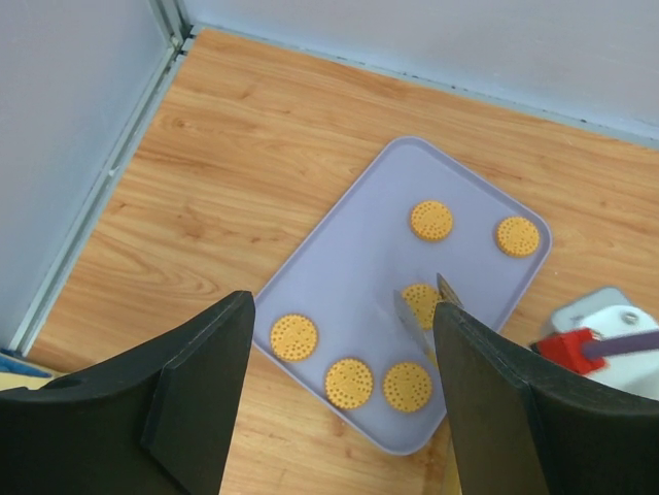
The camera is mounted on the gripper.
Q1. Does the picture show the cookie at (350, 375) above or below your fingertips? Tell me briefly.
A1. In the picture, the cookie at (350, 375) is below the fingertips.

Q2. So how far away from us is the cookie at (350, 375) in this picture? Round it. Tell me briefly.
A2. The depth is 44 cm.

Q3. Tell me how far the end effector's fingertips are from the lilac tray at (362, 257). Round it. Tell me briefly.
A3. 34 cm from the fingertips.

